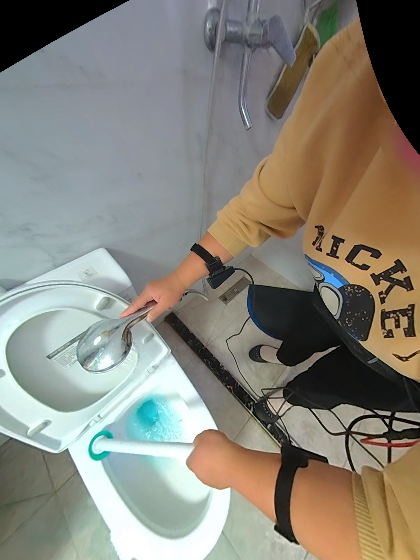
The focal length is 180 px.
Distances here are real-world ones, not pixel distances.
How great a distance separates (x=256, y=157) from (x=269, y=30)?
18.29 inches

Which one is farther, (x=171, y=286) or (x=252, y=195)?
(x=171, y=286)

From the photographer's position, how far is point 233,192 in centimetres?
91.6

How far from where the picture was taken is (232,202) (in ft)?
1.25

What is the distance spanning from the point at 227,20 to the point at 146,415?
1.18m

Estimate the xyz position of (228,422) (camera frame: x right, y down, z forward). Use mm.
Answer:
(86, 675, 872)

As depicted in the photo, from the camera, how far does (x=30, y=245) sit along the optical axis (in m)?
0.45

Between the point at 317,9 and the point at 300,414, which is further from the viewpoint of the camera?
the point at 300,414

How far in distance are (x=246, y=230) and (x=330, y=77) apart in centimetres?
20.9

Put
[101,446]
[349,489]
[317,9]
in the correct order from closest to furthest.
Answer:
[349,489] → [101,446] → [317,9]

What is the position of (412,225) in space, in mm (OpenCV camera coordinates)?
(177, -48, 162)

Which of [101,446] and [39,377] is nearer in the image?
[39,377]

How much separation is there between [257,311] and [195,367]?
0.57 meters

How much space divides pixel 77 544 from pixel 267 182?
129.8cm

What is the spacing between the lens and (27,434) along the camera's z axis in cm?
42.4

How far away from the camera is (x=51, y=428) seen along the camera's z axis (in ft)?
1.52

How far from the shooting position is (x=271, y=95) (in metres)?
0.69

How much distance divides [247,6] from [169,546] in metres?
1.29

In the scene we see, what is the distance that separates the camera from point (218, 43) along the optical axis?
0.43 m

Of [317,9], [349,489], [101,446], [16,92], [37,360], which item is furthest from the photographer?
[317,9]

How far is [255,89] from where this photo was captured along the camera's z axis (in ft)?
2.10

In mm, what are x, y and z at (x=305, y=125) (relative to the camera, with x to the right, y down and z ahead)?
(109, -175, 210)

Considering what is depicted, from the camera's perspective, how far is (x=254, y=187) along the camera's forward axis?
0.34m
